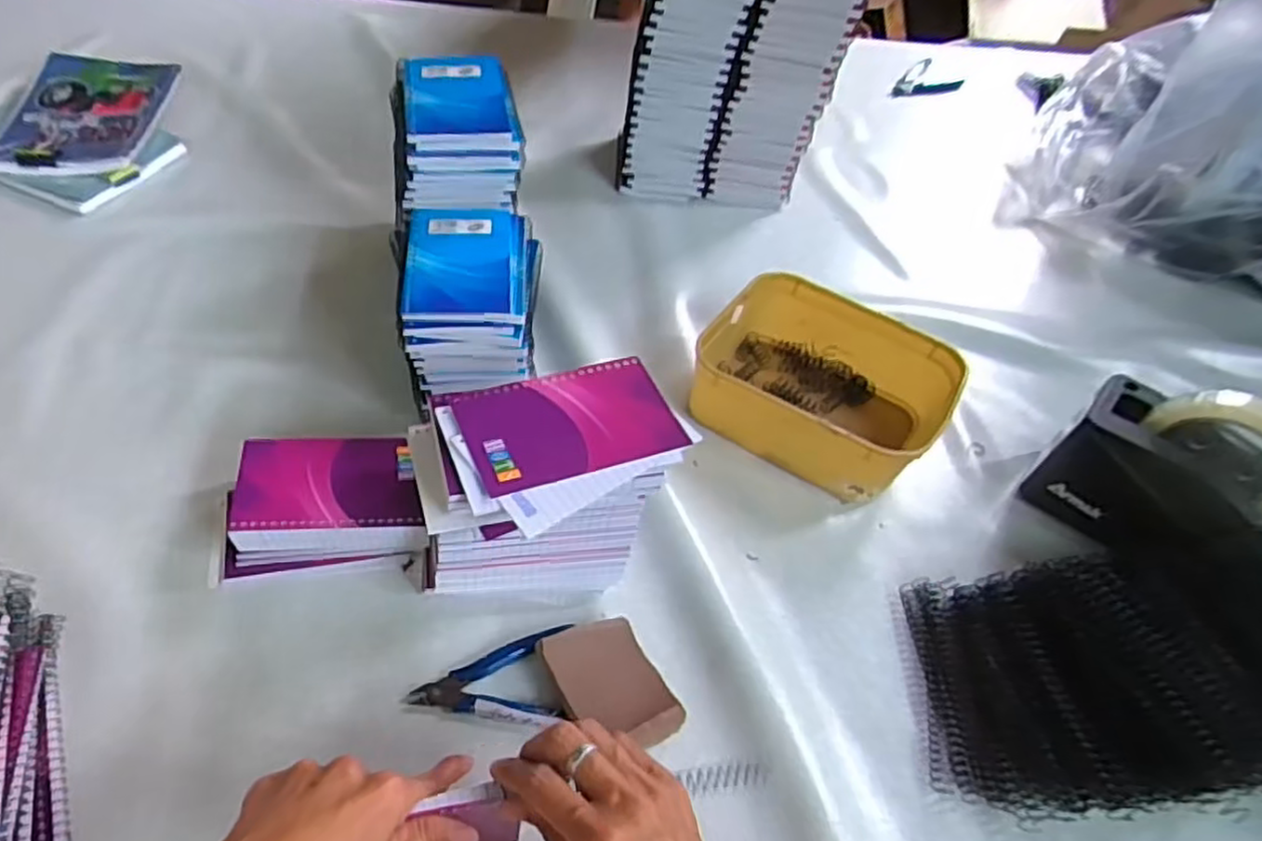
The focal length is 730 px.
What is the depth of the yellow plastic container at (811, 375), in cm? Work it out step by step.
Endpoints: (709, 323), (935, 443)
Real size ≈ 21.7 cm
Size in the image = √((935 − 709)² + (443 − 323)²) = 256 px
Depth = focal length × real size ÷ size in the image = 730 × 21.7 ÷ 256 = 61.9 cm
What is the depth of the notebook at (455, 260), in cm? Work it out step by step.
Endpoints: (402, 264), (527, 264)
Real size ≈ 9.6 cm
Size in the image = 527 − 402 = 125 px
Depth = focal length × real size ÷ size in the image = 730 × 9.6 ÷ 125 = 56.1 cm
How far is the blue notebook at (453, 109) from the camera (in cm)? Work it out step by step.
Endpoints: (401, 103), (514, 103)
Real size ≈ 9.3 cm
Size in the image = 514 − 401 = 113 px
Depth = focal length × real size ÷ size in the image = 730 × 9.3 ÷ 113 = 60.1 cm
